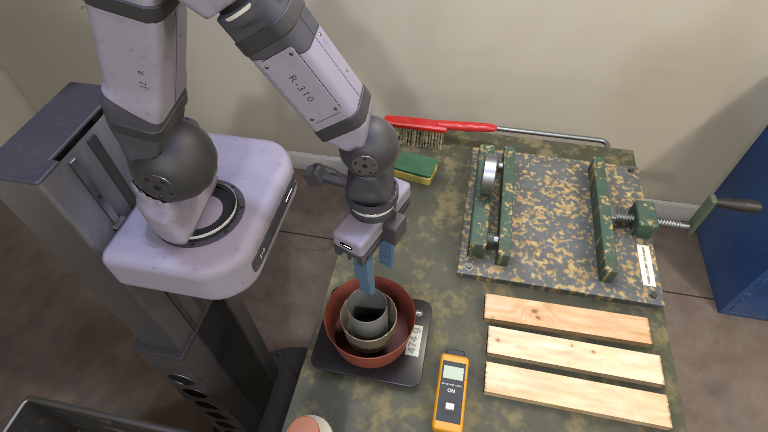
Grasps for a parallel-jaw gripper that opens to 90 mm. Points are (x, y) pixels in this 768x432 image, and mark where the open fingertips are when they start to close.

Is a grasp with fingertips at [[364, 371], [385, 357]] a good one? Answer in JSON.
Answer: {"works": false, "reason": "finger_hits_object"}

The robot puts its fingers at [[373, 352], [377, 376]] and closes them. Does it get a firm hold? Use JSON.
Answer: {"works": true}

